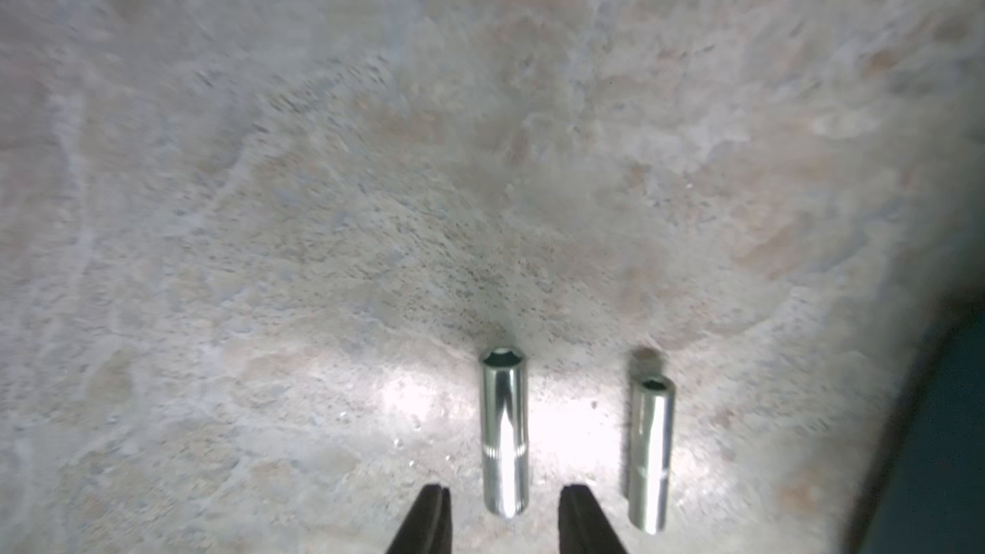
Input: Distance, please: fingertips to the shorter socket at <651, 454>.
Output: 48 mm.
Input: Depth estimate for the long socket at <504, 431>, please.
Output: 122 mm.
